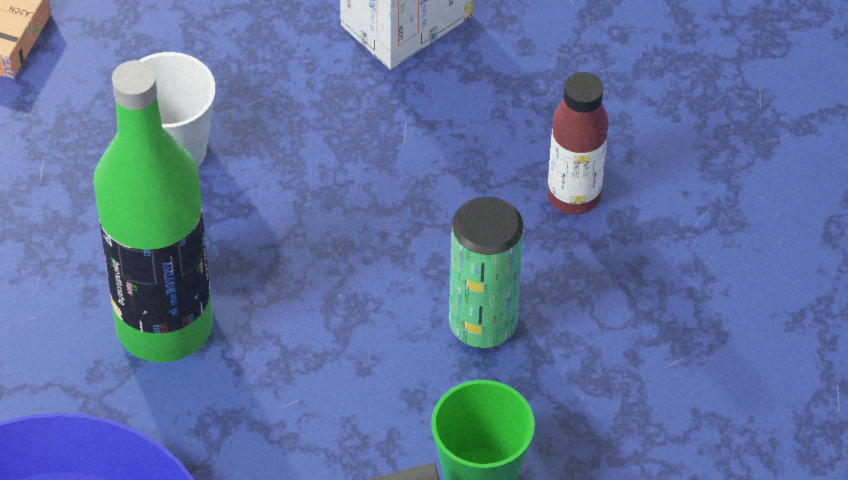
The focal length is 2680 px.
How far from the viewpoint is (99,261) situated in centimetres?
212.5

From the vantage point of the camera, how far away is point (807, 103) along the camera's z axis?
2226mm

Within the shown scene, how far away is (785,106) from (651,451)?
0.36 meters

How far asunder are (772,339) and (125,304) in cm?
50.2

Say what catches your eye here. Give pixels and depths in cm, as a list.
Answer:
- can (485,271): 199.1 cm
- cup (482,431): 200.9 cm

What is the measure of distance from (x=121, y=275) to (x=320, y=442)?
0.20 meters

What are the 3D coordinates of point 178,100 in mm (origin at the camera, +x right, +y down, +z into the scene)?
(-200, -114, 2182)

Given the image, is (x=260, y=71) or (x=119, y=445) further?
(x=260, y=71)

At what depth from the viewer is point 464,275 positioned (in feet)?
6.58

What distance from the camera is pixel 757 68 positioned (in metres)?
2.25

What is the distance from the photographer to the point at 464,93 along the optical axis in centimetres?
222.9

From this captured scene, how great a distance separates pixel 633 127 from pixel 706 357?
23.1 cm

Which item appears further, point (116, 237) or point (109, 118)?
point (109, 118)

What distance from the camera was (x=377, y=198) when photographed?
216.4cm

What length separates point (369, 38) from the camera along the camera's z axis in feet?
7.35

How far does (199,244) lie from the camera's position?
1.99 m

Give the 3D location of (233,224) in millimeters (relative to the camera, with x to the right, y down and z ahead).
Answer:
(-153, -12, 2148)

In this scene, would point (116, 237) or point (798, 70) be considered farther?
point (798, 70)
